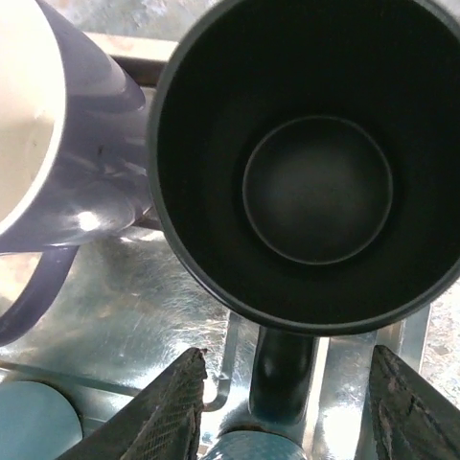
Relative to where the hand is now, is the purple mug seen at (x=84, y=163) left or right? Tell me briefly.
I'm going with left.

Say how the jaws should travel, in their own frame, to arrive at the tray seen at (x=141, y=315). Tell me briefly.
Move 72 mm left, 47 mm down and 79 mm forward.

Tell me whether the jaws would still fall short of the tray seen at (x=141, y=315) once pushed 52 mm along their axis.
yes

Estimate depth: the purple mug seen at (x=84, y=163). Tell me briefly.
About 111 mm.

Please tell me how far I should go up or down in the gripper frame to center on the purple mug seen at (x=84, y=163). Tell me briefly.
It's 42 mm up in the gripper's frame.

